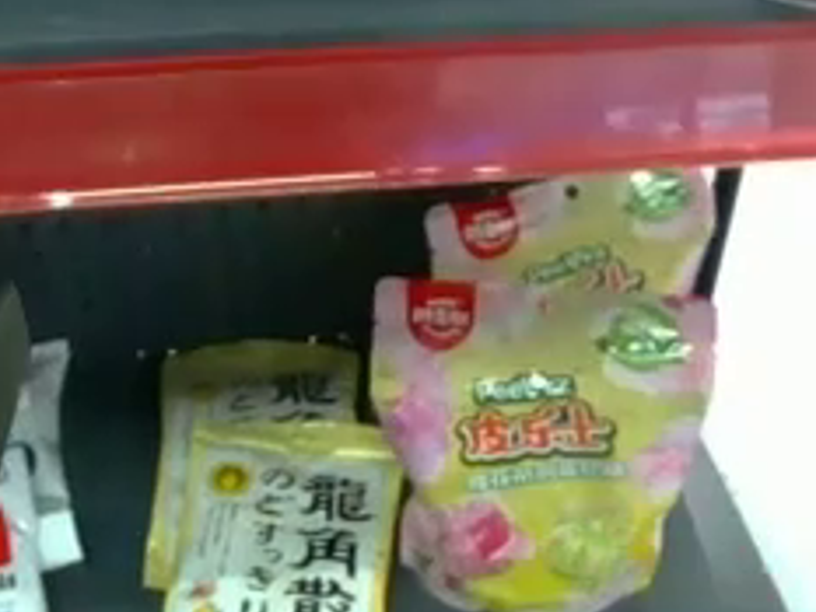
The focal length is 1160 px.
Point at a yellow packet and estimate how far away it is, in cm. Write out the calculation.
Position in the image: (267, 575)
Endpoints: (179, 554), (388, 574)
Size in the image = sqrt((388 - 179)^2 + (574 - 554)^2) = 210 px
Actual size: about 12.5 cm
Depth = focal length * actual size / size in the image = 1160 * 12.5 / 210 = 69.0 cm
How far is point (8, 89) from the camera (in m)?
0.311
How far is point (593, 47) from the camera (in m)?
0.325
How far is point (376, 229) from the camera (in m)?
0.793
